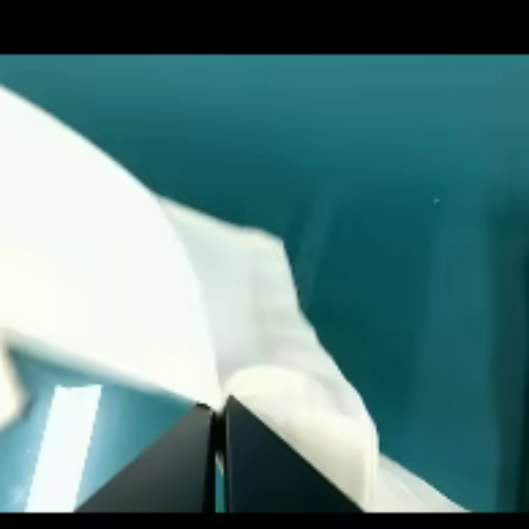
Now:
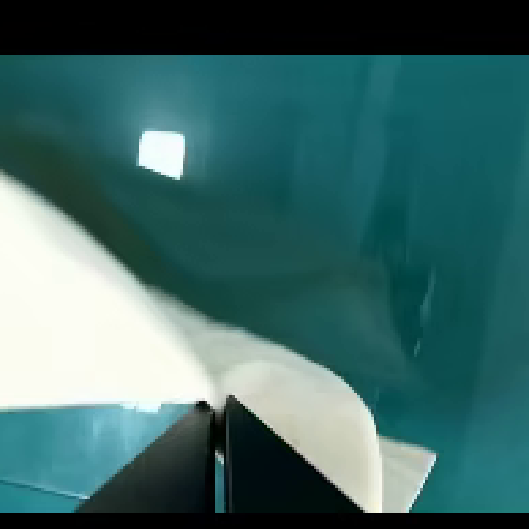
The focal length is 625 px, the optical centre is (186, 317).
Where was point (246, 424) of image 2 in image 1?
on the gripper
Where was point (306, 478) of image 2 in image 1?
on the gripper
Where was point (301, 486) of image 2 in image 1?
on the gripper
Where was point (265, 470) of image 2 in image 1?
on the gripper
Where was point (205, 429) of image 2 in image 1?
on the gripper
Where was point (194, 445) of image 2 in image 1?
on the gripper
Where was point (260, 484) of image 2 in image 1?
on the gripper
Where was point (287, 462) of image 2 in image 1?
on the gripper
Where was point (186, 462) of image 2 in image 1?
on the gripper
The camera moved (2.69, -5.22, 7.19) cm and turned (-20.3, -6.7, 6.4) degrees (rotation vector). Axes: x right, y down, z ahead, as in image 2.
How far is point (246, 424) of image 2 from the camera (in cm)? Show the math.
In image 1: it moves with the camera, so can't triangulate
Depth by eye: about 14.3 cm
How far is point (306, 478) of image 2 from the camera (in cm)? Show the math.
In image 1: it moves with the camera, so can't triangulate
Depth by eye: about 11.5 cm
